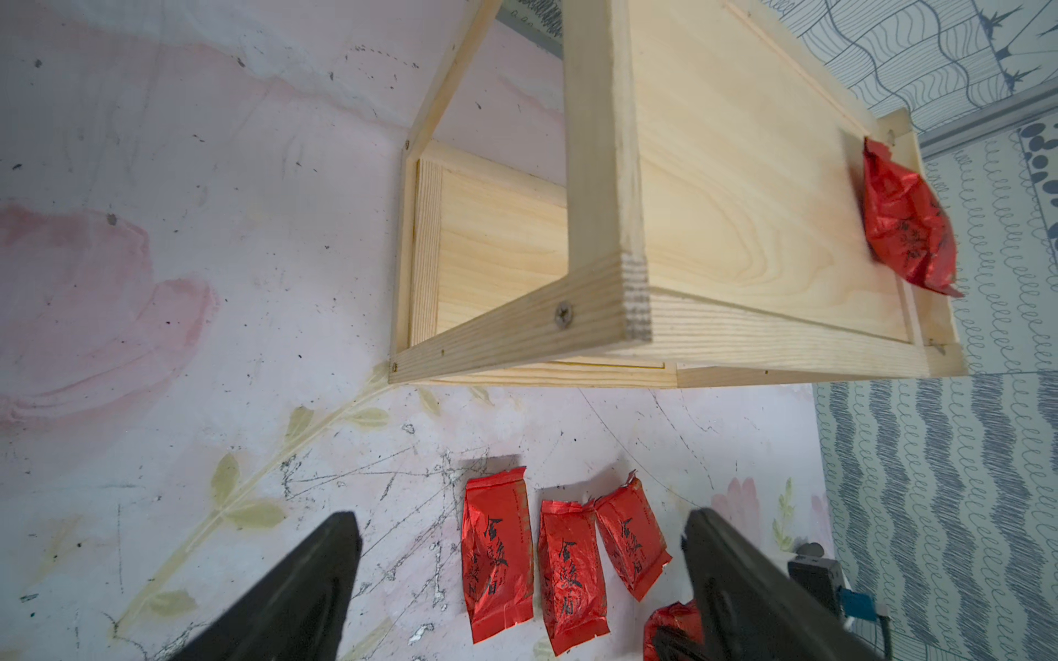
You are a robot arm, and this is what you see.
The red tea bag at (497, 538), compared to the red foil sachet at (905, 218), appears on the left side in the image.
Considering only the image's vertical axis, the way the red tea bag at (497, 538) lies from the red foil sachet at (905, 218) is down.
